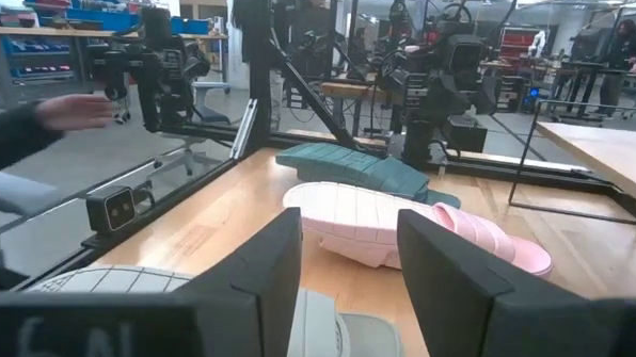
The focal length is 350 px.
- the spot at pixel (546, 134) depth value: 509 millimetres.
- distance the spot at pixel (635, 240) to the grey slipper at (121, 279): 674 millimetres.
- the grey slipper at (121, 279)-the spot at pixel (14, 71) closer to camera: The grey slipper at (121, 279).
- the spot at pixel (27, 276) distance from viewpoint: 376 millimetres.
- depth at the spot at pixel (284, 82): 807 millimetres.
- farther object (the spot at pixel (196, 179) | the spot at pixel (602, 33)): The spot at pixel (602, 33).
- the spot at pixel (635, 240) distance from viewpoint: 515 millimetres.
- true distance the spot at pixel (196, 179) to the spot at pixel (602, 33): 5026 millimetres.
